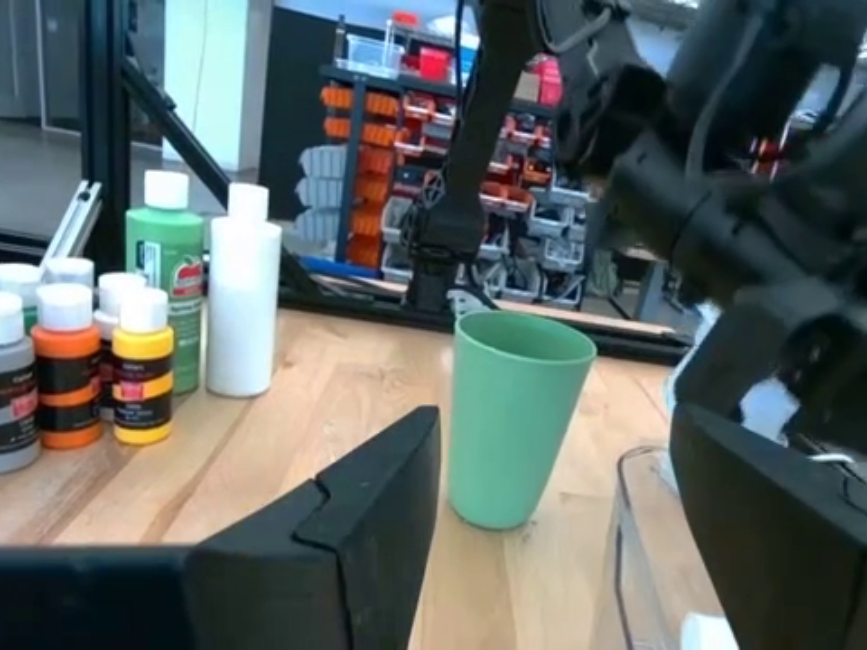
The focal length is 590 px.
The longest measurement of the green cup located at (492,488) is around 13.5 centimeters.
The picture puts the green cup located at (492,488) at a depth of 35.5 centimeters.
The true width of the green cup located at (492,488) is 6.9 centimeters.
